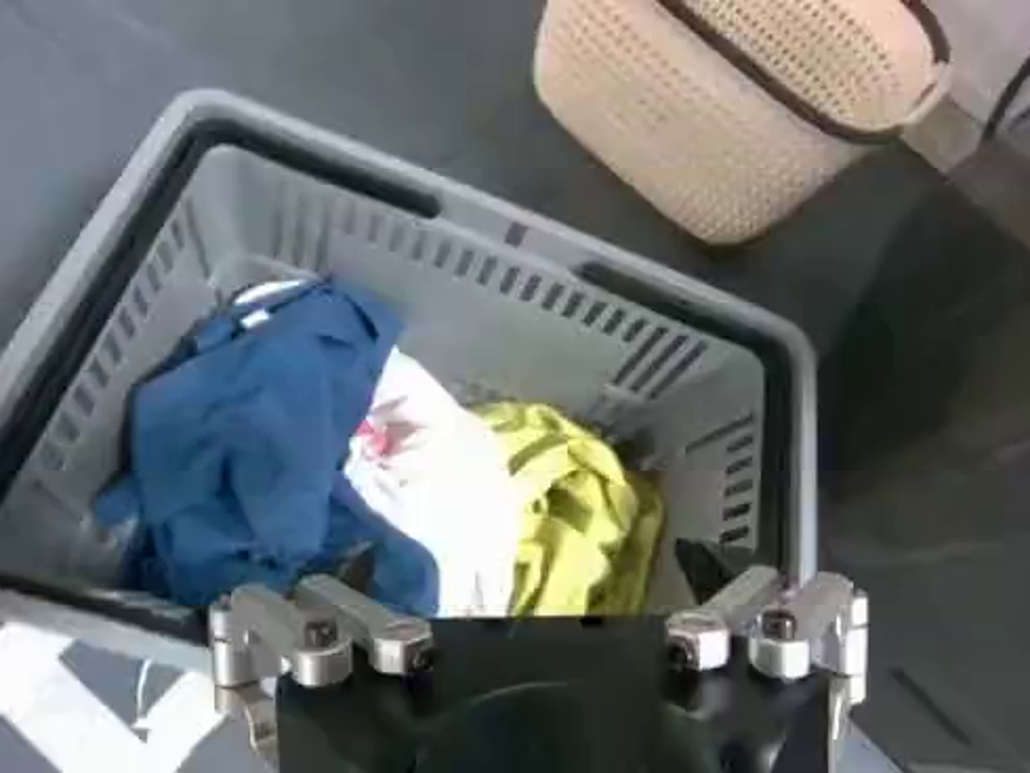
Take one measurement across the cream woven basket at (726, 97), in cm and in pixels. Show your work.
Physical size ≈ 33.4 cm
Edges: (562, 121), (913, 121)
Size in the image = 913 - 562 = 351 px
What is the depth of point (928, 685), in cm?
51.8
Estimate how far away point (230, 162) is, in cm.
42.7
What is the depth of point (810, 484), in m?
0.40
